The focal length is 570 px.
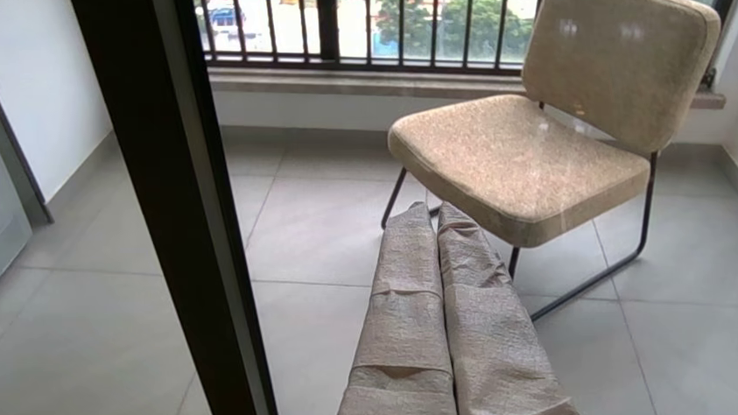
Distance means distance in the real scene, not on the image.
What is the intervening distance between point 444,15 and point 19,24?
50.92 inches

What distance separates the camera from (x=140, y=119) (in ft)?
2.028

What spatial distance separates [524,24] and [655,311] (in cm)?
100.9

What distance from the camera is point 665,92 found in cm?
136.3

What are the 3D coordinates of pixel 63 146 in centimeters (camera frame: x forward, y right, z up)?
(192.9, -100.4, 19.4)

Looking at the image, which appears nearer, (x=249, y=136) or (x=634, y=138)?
(x=634, y=138)

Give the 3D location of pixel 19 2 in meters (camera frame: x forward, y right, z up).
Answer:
(1.756, -1.022, 0.596)

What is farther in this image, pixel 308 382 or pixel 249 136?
pixel 249 136

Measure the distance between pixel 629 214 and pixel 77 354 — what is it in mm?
1636

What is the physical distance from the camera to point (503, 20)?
6.331ft

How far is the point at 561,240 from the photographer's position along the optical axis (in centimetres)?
169.6

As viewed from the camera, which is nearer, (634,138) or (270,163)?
(634,138)

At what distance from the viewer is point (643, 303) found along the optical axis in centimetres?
150.2

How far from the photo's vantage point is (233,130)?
7.102 feet

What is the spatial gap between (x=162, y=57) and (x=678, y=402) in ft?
4.263

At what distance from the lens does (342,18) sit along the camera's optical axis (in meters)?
2.027

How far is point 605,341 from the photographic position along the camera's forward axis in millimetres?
1413

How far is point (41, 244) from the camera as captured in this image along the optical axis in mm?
1774

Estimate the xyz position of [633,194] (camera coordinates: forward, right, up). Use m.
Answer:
(1.387, 0.648, 0.027)

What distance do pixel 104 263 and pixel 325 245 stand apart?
2.148ft

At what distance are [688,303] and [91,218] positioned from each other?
1802 millimetres
